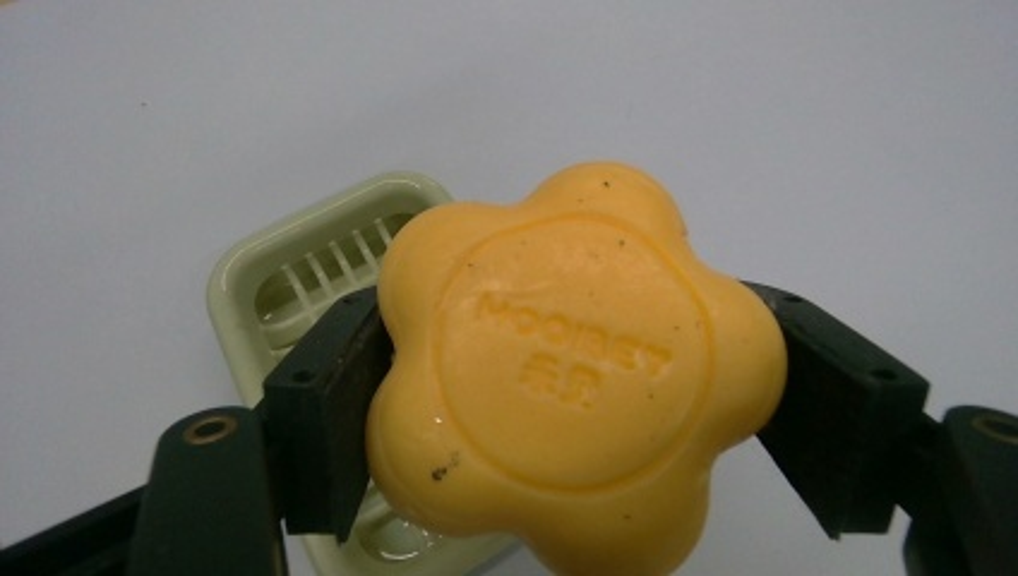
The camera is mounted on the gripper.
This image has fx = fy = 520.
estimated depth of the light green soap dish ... 0.18 metres
